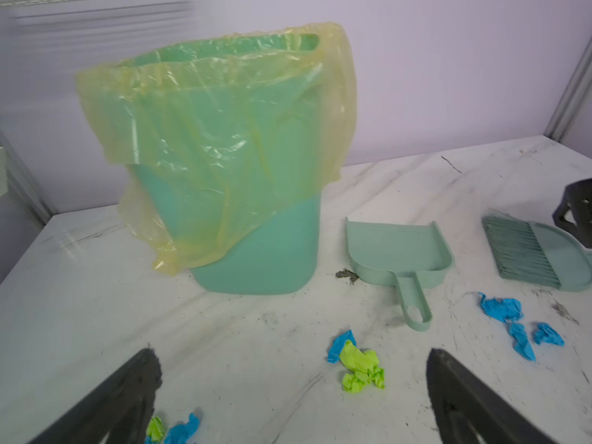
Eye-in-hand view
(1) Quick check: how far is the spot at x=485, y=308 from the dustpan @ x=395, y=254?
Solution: 5 inches
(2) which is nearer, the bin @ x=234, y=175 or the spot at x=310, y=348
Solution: The bin @ x=234, y=175
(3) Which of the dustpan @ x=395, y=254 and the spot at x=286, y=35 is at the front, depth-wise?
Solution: The spot at x=286, y=35
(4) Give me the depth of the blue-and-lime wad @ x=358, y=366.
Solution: 11 inches
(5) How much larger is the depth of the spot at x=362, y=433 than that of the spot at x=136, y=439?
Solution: 7 inches
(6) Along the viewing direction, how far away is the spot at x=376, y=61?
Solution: 20 inches
